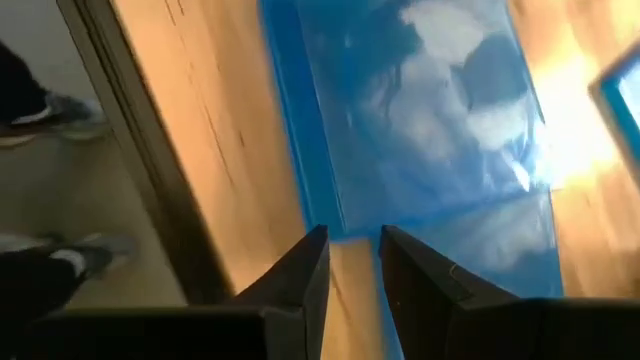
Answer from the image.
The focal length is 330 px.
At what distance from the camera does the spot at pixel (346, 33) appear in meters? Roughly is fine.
0.17
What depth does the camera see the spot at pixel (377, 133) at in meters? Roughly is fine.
0.18
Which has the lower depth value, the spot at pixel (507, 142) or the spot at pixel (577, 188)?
spot at pixel (507, 142)
